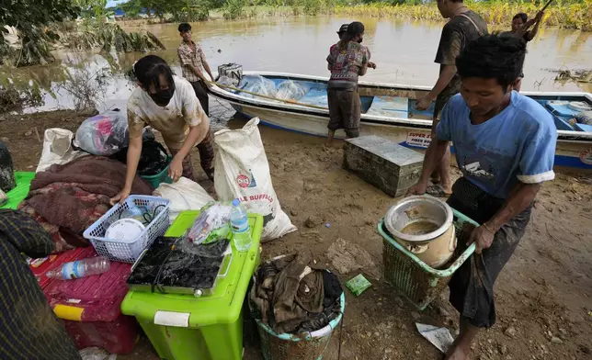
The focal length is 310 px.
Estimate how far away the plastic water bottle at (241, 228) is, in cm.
179.7
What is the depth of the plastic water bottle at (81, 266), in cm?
183.4
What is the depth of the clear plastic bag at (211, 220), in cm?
189.9
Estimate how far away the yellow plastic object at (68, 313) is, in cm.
165.3
